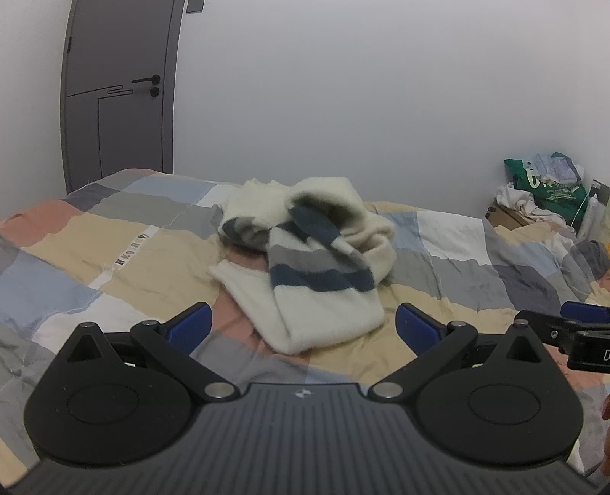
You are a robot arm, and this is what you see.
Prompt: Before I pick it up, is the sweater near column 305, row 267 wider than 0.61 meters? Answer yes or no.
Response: no

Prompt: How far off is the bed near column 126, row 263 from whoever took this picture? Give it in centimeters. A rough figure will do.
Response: ~46 centimeters

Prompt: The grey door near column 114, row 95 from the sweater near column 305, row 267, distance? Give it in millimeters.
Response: ~1549 millimeters

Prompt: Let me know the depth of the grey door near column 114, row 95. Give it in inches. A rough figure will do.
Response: ~46 inches

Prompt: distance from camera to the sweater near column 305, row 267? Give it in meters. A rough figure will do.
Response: ~0.47 meters

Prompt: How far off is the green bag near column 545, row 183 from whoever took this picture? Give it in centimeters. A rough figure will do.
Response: ~100 centimeters

